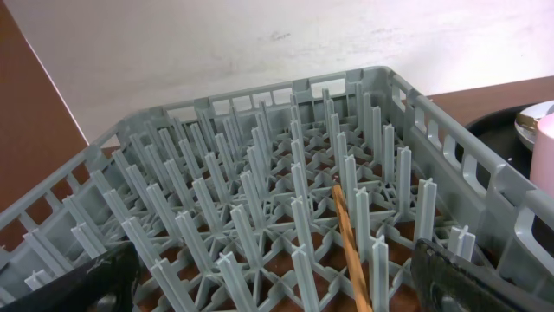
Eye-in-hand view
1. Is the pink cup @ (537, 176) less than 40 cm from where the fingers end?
Yes.
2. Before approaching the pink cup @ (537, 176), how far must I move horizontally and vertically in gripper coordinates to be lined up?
Right: 25.2 cm, then down: 6.3 cm.
